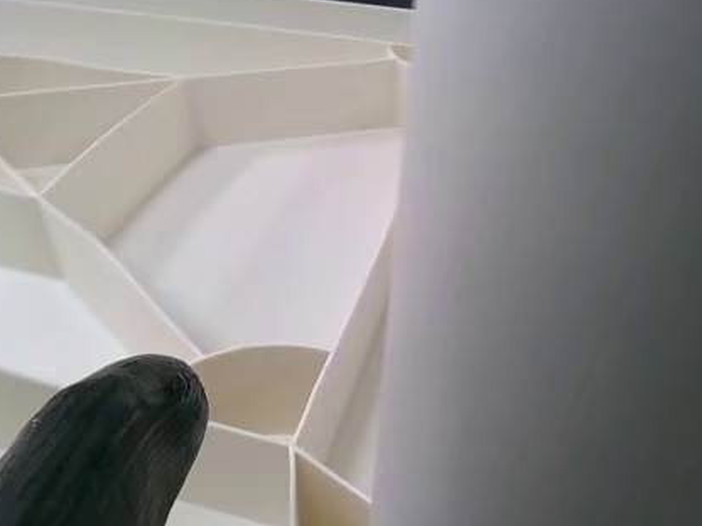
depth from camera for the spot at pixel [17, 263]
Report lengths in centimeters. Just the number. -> 22.1
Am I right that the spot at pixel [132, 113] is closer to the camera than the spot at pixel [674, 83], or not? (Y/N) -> N
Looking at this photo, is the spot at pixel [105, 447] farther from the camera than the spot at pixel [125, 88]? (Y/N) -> N
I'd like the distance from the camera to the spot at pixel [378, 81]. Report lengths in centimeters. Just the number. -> 31.7
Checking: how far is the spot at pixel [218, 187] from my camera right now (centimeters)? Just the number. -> 27.9
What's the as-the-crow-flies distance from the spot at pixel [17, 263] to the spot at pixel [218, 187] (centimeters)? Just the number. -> 8.6
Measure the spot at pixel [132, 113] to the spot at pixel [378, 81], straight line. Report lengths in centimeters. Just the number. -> 11.1
